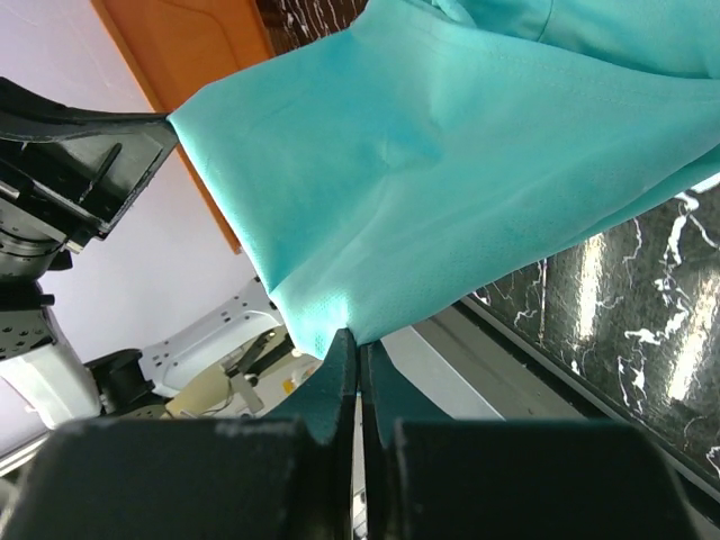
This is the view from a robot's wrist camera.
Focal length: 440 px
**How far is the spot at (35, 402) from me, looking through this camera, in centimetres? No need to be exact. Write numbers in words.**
forty-three centimetres

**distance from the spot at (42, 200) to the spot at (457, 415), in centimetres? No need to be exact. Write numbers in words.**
fifty-seven centimetres

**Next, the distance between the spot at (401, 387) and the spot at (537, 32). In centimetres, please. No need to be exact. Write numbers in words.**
nineteen centimetres

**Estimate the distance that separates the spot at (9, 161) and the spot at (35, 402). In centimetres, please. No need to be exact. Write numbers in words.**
twenty-nine centimetres

